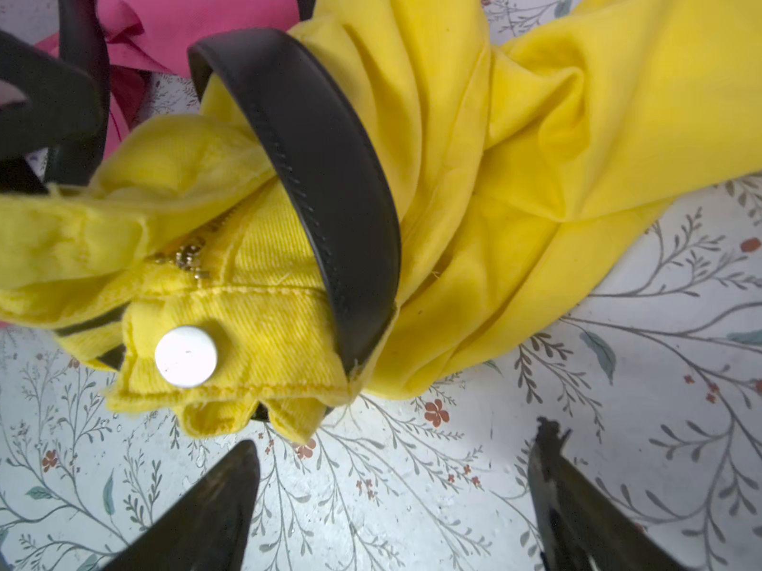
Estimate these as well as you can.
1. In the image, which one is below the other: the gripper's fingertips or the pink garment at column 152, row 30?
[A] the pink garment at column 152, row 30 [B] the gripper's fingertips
B
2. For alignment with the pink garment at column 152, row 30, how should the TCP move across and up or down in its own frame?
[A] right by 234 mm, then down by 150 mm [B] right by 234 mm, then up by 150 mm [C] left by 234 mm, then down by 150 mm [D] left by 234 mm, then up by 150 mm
D
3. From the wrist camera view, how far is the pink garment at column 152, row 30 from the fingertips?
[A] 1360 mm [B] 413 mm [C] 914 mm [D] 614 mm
B
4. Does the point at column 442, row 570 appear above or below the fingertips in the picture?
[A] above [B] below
B
